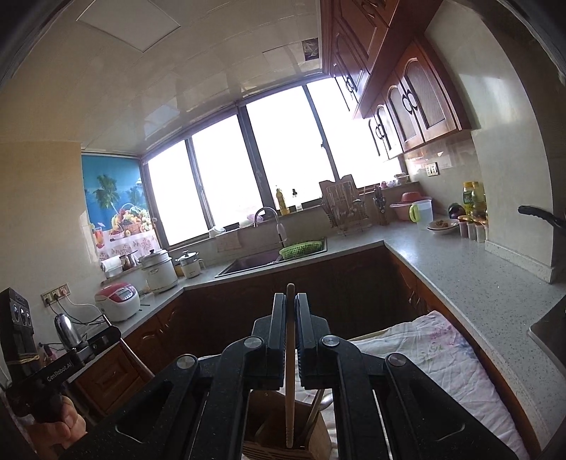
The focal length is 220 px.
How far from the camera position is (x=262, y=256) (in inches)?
69.61

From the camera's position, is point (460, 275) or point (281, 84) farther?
point (281, 84)

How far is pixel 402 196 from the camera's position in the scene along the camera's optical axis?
144.8 centimetres

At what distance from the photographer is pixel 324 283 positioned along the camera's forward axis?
1290 mm

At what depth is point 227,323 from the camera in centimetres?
147.4

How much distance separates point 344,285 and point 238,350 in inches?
50.14

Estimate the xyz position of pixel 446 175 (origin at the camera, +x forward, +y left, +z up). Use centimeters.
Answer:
(107.0, -101.2, 42.7)

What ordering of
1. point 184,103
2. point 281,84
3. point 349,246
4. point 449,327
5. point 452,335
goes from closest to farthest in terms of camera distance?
point 452,335, point 449,327, point 349,246, point 184,103, point 281,84

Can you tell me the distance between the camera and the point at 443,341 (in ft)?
1.257

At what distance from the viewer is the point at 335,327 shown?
1.348 meters

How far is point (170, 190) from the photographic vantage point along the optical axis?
2.135 m

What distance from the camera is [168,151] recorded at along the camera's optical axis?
2.039 m

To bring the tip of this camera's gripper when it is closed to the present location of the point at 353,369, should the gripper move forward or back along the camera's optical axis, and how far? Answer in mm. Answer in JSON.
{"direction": "back", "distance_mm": 67}

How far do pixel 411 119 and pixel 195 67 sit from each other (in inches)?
55.66

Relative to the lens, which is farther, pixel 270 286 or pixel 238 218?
pixel 238 218

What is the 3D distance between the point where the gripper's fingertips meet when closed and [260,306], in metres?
1.337

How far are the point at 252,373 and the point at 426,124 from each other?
1.060m

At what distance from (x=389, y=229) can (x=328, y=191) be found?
0.504 metres

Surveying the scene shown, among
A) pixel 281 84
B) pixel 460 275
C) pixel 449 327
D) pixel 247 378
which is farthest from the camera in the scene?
pixel 281 84

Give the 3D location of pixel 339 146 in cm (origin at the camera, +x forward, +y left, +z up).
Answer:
(178.3, -46.6, 85.9)

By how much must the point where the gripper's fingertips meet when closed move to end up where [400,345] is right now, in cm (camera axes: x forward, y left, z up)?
(31.2, -27.7, -21.7)

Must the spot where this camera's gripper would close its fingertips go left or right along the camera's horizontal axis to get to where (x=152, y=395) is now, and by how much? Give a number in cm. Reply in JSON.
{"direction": "left", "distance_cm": 4.5}

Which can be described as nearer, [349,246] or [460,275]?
[460,275]

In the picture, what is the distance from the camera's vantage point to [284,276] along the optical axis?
1.322m

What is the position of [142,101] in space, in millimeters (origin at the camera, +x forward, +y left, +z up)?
(1145, 1126, 1097)

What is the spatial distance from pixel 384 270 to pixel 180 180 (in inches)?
83.26

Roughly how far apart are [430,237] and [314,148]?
129.9 cm
